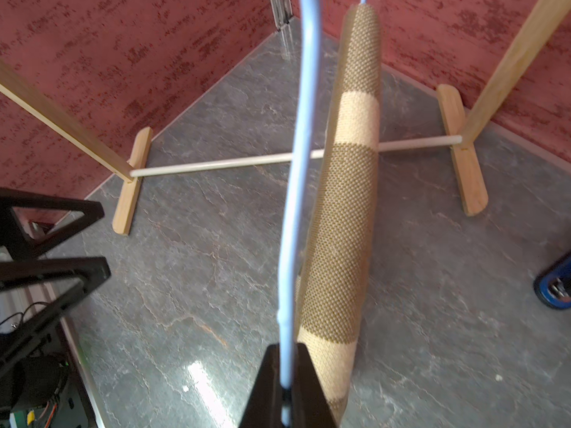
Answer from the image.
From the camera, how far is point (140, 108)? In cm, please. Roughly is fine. 56
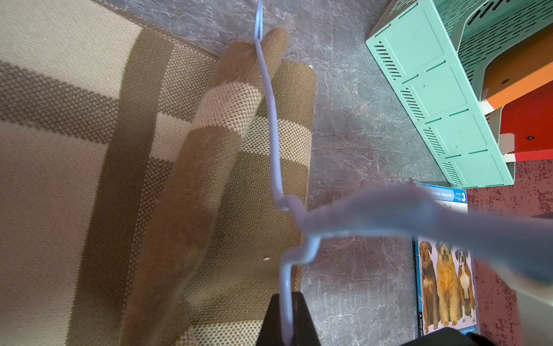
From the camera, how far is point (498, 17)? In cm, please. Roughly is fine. 40
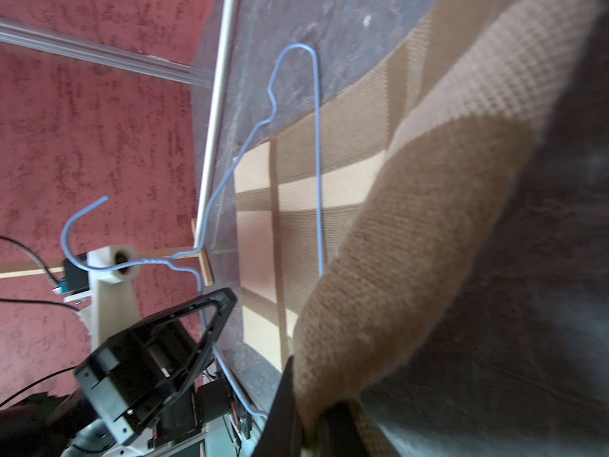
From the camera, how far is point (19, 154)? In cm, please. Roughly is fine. 60
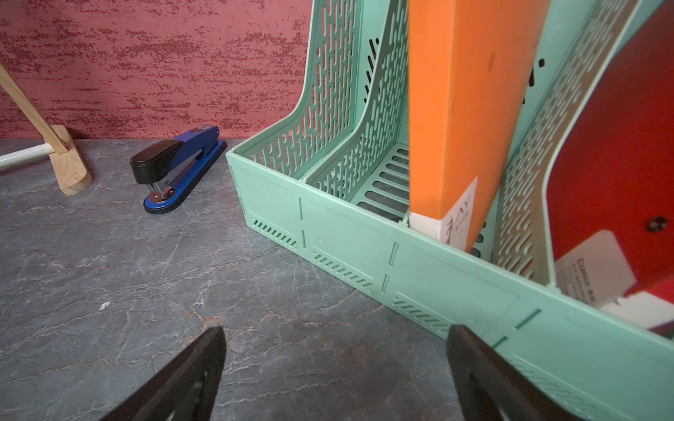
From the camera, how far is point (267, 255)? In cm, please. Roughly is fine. 24
